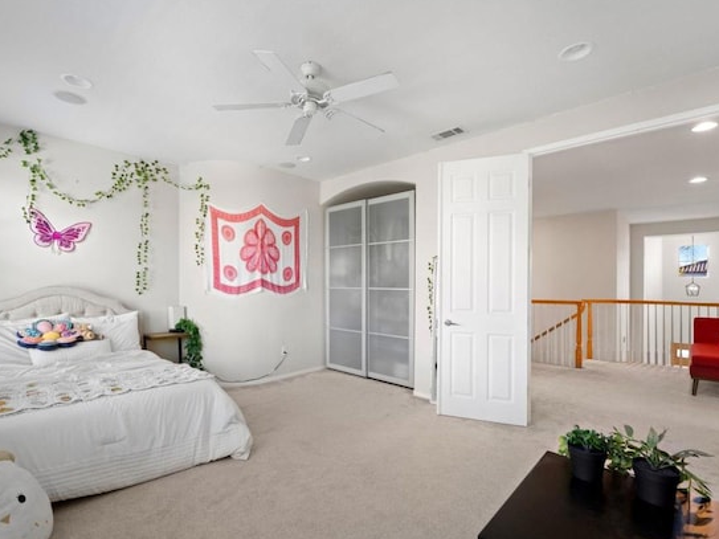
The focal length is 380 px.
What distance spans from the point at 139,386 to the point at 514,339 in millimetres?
2972

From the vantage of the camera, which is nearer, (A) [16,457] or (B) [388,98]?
(A) [16,457]

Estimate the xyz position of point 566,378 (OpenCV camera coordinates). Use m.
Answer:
(2.69, 1.42, 5.07)

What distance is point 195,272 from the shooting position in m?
4.51

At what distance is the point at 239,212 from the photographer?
15.2ft

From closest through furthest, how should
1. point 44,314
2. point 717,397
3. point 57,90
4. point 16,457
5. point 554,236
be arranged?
point 16,457 → point 57,90 → point 44,314 → point 717,397 → point 554,236

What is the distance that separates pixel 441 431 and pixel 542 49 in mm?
2855

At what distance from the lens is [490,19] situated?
6.93ft

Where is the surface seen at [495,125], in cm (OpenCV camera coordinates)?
(122, -130, 349)

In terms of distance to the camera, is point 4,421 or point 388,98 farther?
point 388,98

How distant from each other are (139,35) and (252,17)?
701 mm

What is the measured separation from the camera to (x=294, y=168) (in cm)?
483

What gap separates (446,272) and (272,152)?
231cm

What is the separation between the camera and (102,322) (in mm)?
3640

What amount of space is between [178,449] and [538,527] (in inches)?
86.5

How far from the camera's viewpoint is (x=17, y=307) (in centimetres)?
336

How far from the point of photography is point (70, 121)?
332cm

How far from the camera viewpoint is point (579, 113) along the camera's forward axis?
3.16 m

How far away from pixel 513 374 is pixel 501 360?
14cm

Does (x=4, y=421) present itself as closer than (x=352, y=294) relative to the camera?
Yes

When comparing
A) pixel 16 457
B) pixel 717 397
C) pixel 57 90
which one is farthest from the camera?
pixel 717 397

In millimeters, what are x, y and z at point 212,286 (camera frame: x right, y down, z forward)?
(-1774, 210, 4506)

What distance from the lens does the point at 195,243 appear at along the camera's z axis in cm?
453
